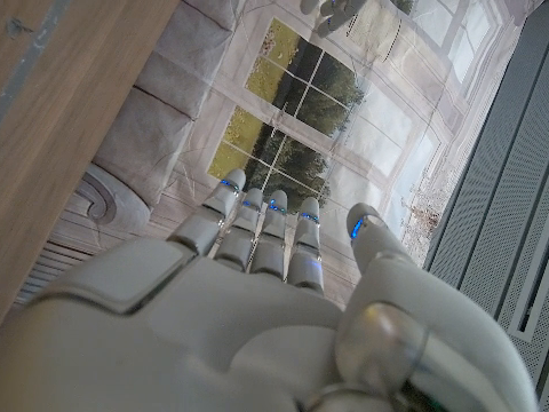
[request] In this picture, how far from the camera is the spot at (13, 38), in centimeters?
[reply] 22 centimeters
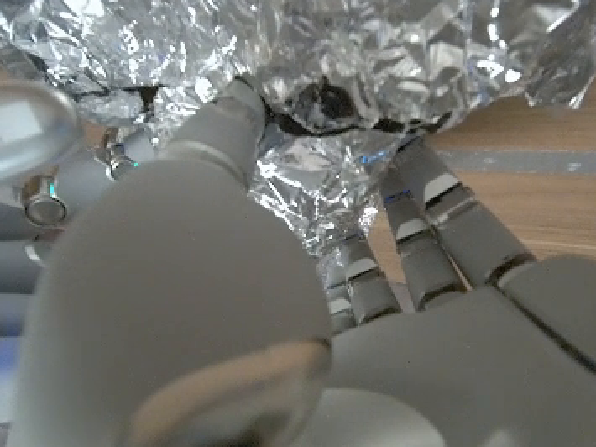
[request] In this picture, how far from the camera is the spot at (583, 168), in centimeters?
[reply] 14 centimeters
